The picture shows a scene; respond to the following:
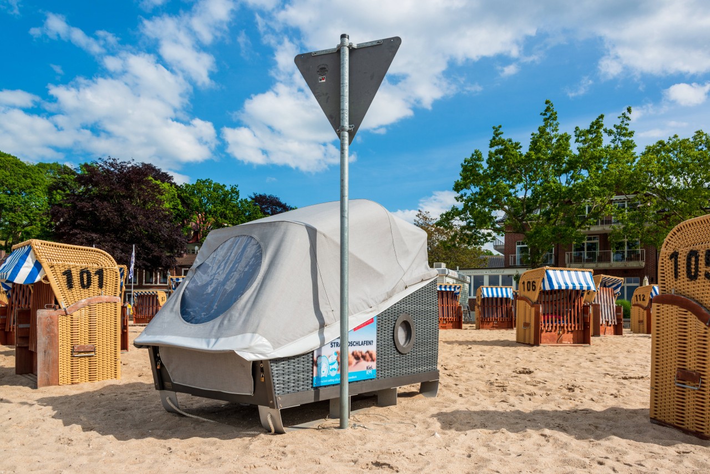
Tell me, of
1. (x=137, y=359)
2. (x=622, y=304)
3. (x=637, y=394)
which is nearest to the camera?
(x=637, y=394)

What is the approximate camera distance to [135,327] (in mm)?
20844

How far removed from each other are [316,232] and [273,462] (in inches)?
80.5

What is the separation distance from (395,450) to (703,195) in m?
33.3

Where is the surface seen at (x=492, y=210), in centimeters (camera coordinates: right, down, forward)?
(870, -170, 3519)

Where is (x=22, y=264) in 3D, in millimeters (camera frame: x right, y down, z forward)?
(-4530, 374, 7594)

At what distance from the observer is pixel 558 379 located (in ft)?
25.9

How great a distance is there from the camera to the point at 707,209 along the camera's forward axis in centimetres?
3281

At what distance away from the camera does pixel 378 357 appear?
18.3 ft

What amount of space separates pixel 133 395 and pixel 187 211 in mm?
49226

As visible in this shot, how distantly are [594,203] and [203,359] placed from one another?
111 feet

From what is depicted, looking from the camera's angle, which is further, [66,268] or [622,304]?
[622,304]

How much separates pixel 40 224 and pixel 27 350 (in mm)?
44213

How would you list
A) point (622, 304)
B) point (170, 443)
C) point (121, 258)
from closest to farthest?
point (170, 443), point (622, 304), point (121, 258)

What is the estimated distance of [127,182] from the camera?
41.8 m

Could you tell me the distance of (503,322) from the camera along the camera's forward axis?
22.0 meters

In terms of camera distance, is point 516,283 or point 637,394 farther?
point 516,283

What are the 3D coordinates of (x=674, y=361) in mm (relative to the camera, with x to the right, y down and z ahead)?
(2839, 1101, 4949)

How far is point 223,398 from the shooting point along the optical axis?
4.80 meters

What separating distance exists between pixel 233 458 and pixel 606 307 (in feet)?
52.1

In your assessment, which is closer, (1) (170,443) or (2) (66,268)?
(1) (170,443)

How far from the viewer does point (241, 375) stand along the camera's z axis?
15.2 feet

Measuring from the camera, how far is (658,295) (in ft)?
17.5
